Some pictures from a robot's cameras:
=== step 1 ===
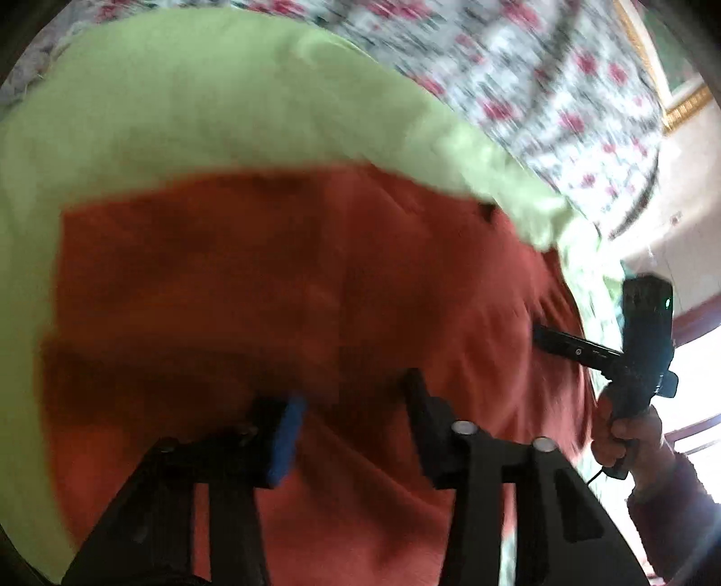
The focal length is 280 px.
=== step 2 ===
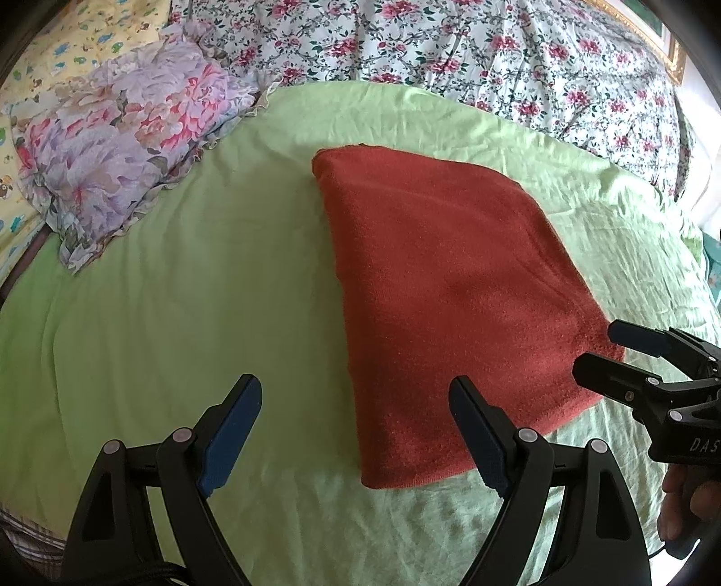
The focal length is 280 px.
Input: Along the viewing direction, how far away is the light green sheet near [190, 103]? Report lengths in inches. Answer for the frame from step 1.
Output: Approx. 4.7 inches
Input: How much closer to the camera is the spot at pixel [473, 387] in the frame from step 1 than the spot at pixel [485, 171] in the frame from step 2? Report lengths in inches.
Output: 4.2 inches
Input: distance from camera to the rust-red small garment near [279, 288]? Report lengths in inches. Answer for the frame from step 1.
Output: Approx. 4.7 inches
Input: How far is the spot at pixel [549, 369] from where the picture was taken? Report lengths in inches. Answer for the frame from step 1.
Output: Approx. 9.0 inches
